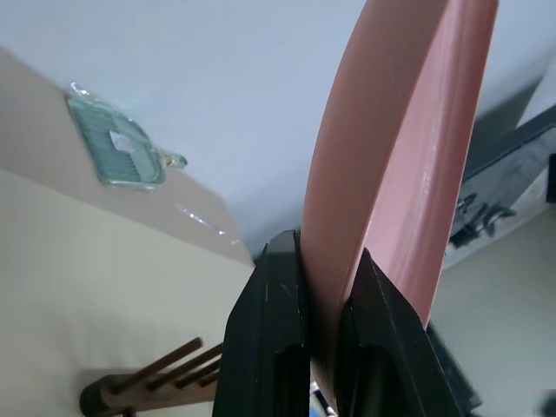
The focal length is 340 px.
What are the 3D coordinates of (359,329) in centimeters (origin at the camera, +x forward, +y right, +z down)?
(5.8, 1.4, 2.0)

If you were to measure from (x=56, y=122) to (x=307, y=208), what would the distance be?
0.446 meters

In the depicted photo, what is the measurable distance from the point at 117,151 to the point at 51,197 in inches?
6.38

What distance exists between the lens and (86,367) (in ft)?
0.838

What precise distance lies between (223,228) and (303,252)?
69.6 centimetres

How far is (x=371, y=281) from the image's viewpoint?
6.8 cm

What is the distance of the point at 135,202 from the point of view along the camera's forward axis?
0.471 metres

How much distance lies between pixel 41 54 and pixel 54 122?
0.092m

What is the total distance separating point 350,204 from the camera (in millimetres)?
62

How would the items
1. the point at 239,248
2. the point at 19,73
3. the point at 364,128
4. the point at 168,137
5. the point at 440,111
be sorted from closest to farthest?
the point at 364,128
the point at 440,111
the point at 19,73
the point at 168,137
the point at 239,248

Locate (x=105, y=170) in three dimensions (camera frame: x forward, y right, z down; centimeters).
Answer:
(43.1, -21.8, -5.2)

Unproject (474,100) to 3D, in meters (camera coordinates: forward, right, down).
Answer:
(0.188, 0.109, -0.062)

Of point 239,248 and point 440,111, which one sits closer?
point 440,111

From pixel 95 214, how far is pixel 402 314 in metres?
0.387

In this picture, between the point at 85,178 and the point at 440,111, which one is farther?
the point at 85,178

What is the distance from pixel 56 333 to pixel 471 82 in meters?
0.316

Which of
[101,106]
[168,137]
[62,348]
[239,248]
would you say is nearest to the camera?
[62,348]

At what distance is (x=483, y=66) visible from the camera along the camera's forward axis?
0.177m

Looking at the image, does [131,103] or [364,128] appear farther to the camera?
[131,103]

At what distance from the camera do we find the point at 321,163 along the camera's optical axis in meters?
0.070

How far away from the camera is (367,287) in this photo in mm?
67

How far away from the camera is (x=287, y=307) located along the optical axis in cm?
6.1

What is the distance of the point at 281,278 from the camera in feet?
0.221
